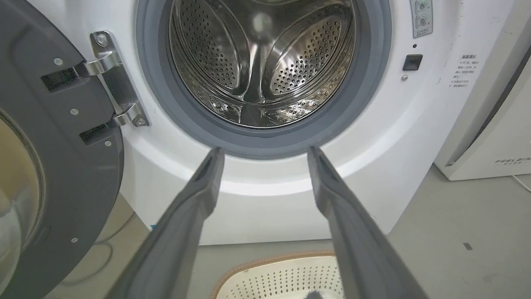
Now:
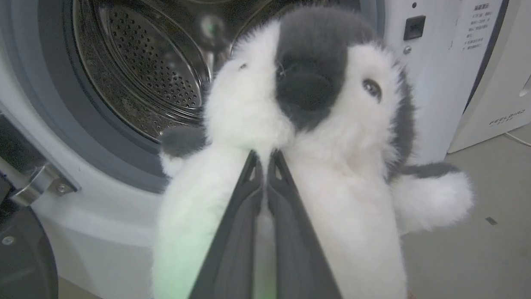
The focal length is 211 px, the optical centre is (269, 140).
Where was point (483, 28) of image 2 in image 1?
[469, 73]
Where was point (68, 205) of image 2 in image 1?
[139, 135]
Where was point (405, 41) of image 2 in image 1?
[403, 70]
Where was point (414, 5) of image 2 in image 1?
[414, 46]
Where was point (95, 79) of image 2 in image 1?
[173, 51]
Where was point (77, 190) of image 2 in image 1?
[149, 125]
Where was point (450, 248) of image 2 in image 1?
[421, 257]
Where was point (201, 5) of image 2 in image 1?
[257, 4]
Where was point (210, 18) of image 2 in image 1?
[262, 16]
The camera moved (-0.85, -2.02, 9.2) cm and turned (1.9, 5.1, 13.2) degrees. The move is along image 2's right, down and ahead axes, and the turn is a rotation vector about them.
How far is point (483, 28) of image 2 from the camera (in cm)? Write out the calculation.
Match in image 1: (469, 73)
Lens distortion: too large to triangulate
Depth ≈ 21.4 cm
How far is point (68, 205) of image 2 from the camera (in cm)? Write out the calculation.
Match in image 1: (139, 135)
Lens distortion: too large to triangulate
Depth ≈ 23.5 cm
